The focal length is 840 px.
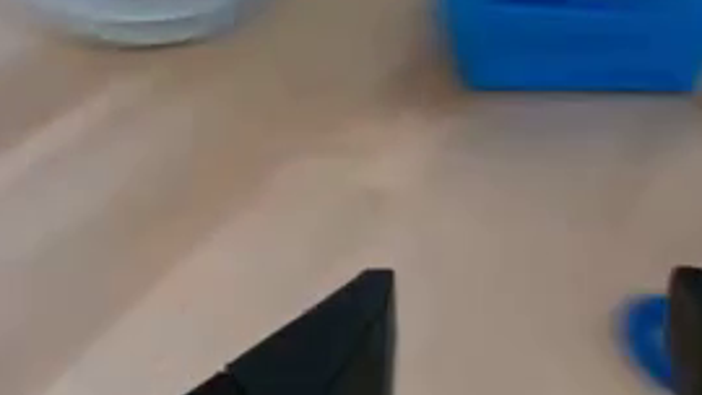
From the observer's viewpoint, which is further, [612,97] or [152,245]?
[612,97]

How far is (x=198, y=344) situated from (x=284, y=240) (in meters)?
0.06

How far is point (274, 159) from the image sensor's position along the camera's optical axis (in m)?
0.38

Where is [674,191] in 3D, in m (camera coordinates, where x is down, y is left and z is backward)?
(-0.003, -0.155, -0.388)

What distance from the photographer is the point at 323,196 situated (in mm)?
365

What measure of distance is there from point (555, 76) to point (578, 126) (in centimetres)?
2.9

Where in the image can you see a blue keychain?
(648, 344)

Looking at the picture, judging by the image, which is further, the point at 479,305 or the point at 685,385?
the point at 479,305

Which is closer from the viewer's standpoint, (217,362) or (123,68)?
(217,362)

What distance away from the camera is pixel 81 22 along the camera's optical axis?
0.41 meters

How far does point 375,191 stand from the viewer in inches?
14.59

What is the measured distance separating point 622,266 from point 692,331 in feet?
0.89

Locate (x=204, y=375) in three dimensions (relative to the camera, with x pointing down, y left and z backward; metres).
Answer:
(0.061, 0.049, -0.299)

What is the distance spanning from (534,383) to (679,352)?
21.9 cm

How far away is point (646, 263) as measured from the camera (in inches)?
13.93

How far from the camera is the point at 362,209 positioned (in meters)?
0.36

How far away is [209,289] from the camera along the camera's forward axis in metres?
0.33

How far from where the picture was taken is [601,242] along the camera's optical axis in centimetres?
35.9
